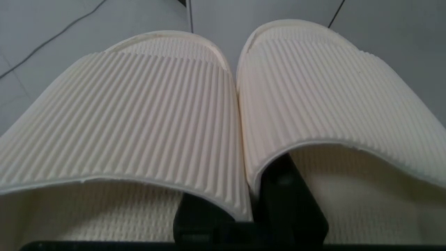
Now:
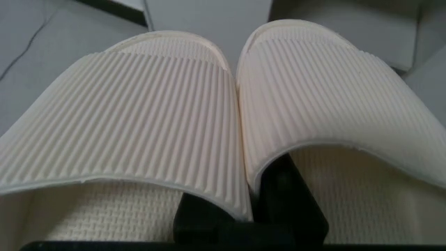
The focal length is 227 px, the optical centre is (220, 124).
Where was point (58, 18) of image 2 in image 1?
out of view
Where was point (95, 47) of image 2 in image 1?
[147, 27]
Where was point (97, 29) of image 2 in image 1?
[155, 11]
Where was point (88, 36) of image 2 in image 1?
[144, 15]
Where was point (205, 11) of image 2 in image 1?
[237, 37]
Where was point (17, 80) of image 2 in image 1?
[71, 36]
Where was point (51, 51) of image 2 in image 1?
[108, 18]
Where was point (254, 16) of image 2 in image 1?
hidden
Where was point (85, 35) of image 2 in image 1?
[142, 13]
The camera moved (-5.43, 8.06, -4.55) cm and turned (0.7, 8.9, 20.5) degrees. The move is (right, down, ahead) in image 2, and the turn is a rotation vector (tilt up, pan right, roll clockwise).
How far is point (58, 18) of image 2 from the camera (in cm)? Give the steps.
In image 1: out of view, so can't triangulate
Depth: about 100.0 cm
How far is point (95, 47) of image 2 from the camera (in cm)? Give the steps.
In image 1: (147, 27)
Lens distortion: small
Without the rotation = (147, 27) rotated by (-0.7, -8.9, -20.5) degrees = (75, 63)
Disparity in x = 75 - 95 = -20 px
Pixels from centre = 75 - 220 = -145 px
Depth = (focal length * move right - pixels from centre * move ahead) / disparity = (227 * (-5.43) - (-145) * (-4.55)) / (-20) = (-1232.61 - 659.75) / (-20) = -1892.36 / (-20) = 94.6 cm
